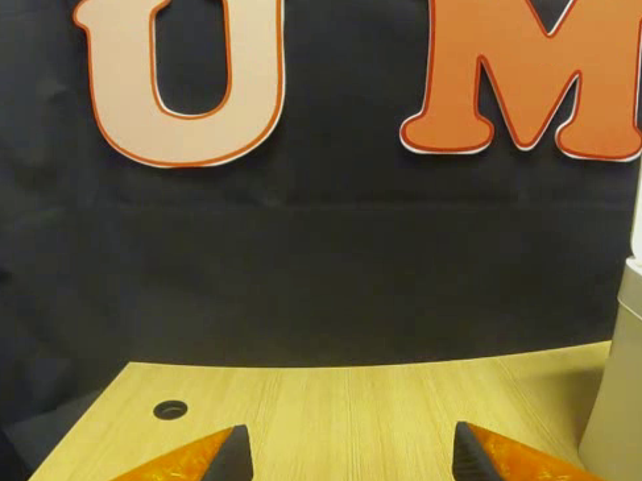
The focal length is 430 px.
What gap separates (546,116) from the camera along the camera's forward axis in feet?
1.505

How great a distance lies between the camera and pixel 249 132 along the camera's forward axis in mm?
489

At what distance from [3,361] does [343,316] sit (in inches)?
22.18

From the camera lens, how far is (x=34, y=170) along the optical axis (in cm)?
50.7

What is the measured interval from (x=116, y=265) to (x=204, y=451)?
0.513 metres

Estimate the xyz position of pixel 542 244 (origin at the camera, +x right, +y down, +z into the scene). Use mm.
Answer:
(305, 5, 525)

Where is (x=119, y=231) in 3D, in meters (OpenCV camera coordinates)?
(-0.284, -0.016, 0.546)

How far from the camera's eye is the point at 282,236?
539mm

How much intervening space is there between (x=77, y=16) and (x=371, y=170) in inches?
19.25

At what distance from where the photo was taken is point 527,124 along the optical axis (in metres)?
0.465

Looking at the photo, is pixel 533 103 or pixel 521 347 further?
pixel 521 347

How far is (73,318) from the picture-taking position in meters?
0.582

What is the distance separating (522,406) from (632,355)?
23.6 cm

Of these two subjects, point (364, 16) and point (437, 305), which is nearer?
point (364, 16)

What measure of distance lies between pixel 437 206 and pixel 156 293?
0.415 meters

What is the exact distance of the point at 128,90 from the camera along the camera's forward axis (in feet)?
1.560

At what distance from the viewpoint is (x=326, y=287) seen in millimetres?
565

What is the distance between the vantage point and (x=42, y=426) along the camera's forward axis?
0.551 meters

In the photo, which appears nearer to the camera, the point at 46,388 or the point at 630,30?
the point at 630,30

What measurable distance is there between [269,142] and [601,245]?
0.494 metres

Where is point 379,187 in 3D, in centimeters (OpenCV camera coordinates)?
(7.1, -7.4, 51.0)
